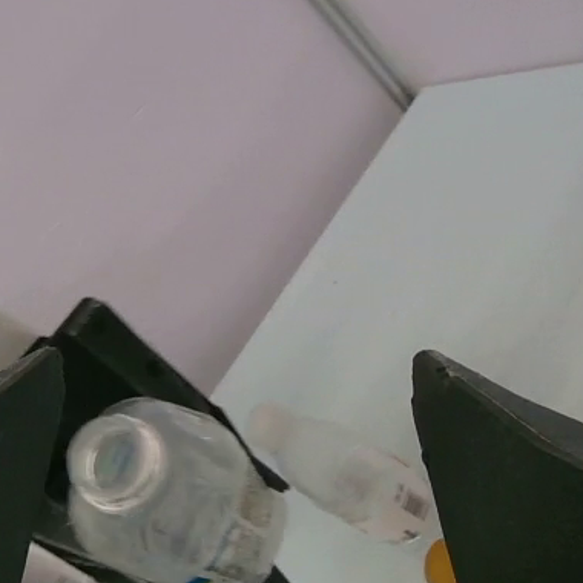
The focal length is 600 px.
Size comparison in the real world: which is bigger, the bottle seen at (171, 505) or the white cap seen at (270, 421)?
bottle
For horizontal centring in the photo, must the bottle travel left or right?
right
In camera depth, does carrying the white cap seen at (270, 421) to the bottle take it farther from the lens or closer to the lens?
closer
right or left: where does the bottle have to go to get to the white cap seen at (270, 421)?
right
